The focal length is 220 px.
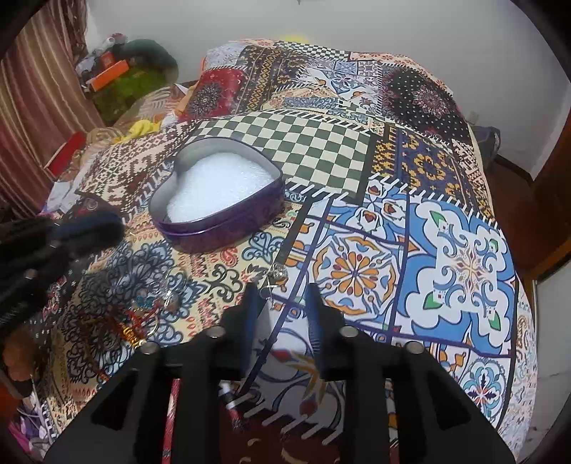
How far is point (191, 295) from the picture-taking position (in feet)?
0.435

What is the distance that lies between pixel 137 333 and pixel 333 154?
0.731 ft

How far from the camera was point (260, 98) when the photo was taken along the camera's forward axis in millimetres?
444

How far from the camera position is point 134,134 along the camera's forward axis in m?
0.469

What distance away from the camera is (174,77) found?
1247 millimetres

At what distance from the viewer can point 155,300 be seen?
129 millimetres

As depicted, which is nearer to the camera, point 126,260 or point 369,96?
point 126,260

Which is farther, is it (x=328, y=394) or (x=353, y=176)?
(x=353, y=176)

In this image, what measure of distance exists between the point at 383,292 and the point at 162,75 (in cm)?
190.3

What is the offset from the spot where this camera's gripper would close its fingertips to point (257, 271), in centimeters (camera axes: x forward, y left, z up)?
(1.6, 1.5, 1.3)

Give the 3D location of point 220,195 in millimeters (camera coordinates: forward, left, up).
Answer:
(159, 44, 31)

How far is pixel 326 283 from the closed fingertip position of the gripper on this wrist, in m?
0.031

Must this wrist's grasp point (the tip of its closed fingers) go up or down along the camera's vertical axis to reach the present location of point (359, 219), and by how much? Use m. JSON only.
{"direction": "up", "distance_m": 0.049}

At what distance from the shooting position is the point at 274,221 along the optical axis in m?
0.170

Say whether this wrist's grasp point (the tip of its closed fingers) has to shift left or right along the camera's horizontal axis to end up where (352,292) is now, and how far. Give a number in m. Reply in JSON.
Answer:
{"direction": "right", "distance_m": 0.045}

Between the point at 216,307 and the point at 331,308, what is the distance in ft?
0.229

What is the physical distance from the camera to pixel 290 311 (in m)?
0.127

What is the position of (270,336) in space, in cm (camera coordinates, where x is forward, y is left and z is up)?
(11.7, 0.5, -5.7)

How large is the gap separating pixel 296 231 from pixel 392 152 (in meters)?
0.146

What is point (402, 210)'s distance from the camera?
0.538 ft

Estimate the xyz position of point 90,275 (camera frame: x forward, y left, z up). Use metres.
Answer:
(0.146, 0.173, -0.036)

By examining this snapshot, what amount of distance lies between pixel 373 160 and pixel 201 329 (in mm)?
208

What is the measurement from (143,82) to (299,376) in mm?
1787

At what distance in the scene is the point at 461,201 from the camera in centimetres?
16.2

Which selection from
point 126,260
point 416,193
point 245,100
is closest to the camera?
point 126,260

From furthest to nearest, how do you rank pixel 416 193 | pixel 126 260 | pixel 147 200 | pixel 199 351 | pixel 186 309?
pixel 147 200 > pixel 416 193 > pixel 126 260 > pixel 186 309 > pixel 199 351

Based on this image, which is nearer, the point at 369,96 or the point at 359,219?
the point at 359,219
